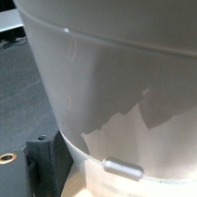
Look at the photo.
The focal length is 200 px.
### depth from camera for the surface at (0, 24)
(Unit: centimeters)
185 cm

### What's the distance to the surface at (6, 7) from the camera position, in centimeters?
187 cm

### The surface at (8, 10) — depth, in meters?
1.87 m

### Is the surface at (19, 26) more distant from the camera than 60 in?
Yes

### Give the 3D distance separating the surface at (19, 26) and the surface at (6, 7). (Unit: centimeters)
25 cm

